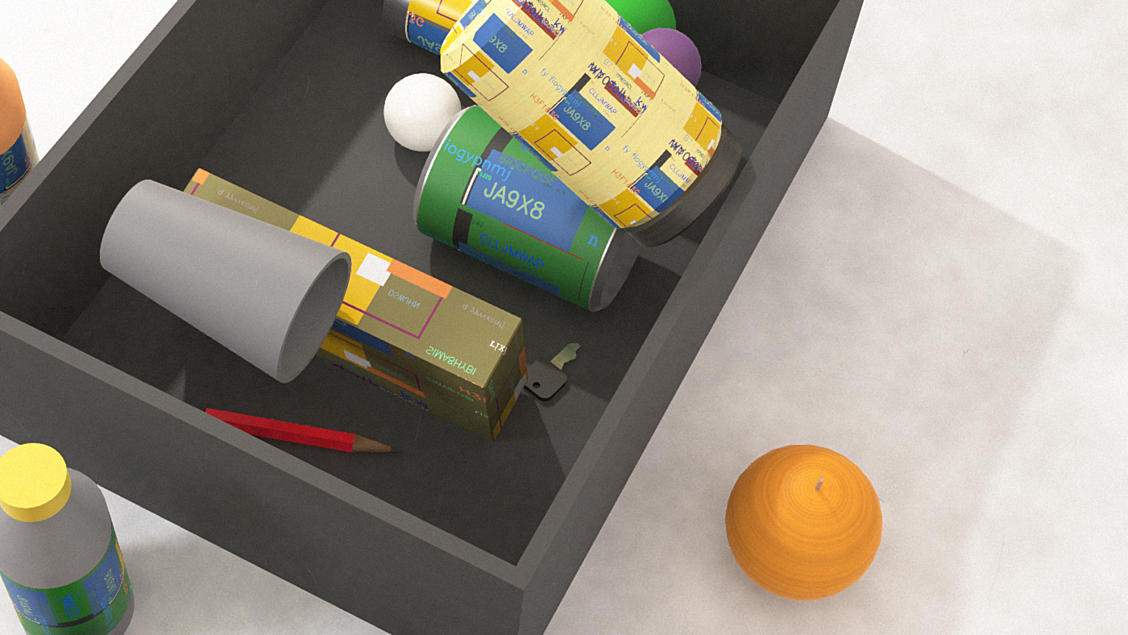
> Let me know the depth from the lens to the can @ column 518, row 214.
Depth: 931 millimetres.
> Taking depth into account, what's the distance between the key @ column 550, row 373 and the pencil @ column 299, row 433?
Around 133 millimetres.
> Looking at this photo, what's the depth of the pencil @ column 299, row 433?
The pencil @ column 299, row 433 sits about 916 millimetres away.
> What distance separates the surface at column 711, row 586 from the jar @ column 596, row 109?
That's roughly 241 millimetres.
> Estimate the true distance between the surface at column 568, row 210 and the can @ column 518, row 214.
I get 26 millimetres.
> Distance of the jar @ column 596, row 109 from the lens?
Estimated at 845 millimetres.
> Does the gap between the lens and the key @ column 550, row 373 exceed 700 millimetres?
Yep
